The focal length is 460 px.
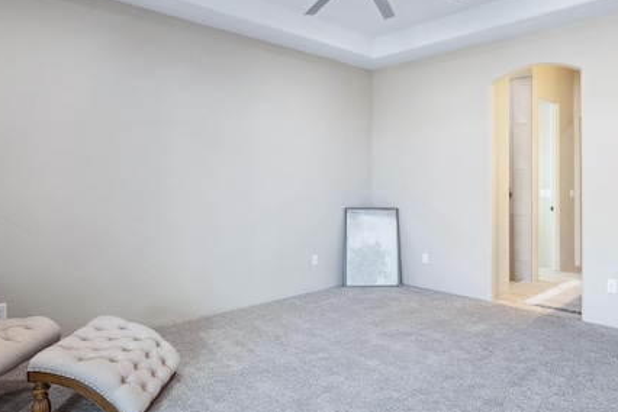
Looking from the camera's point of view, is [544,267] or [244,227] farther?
[544,267]

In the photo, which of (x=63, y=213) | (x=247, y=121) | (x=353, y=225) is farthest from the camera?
(x=353, y=225)

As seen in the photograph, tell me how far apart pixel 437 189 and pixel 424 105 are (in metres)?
1.04

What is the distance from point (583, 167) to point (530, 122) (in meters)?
1.99

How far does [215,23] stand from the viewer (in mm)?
4492

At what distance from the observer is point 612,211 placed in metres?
3.88

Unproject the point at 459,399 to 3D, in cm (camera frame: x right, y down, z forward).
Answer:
(91, 116, 276)

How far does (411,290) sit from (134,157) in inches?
133

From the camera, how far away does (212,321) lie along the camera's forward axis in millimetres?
4473

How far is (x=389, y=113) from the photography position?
19.4 ft

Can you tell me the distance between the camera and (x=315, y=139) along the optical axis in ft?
18.1

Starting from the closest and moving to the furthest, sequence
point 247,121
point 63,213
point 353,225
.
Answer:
point 63,213 → point 247,121 → point 353,225

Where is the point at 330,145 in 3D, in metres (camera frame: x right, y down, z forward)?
(0.28, -0.75, 5.68)

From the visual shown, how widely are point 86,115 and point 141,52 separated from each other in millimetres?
741

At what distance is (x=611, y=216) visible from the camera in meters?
3.89

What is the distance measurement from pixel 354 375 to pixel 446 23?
360cm

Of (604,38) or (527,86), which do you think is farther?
(527,86)

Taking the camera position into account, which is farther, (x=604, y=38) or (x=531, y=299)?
(x=531, y=299)

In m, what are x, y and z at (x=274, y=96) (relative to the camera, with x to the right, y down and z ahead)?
(-0.36, -1.21, 5.10)

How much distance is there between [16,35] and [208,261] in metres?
2.40

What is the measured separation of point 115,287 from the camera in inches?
162

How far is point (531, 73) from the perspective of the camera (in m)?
5.77

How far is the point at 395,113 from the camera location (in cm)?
584
